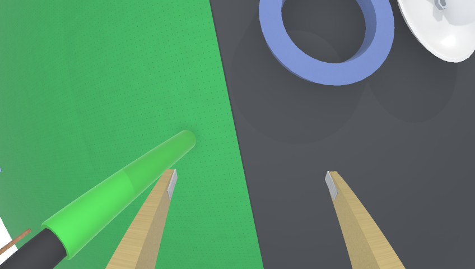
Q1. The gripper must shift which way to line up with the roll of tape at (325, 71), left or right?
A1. right

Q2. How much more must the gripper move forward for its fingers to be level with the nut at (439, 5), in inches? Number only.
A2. 2.8

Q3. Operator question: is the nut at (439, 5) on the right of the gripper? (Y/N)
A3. Y.

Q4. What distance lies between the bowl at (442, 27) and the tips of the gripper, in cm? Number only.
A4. 22.9

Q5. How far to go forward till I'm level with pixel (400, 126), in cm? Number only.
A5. 5.5

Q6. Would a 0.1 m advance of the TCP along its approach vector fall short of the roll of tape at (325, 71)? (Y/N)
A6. N.

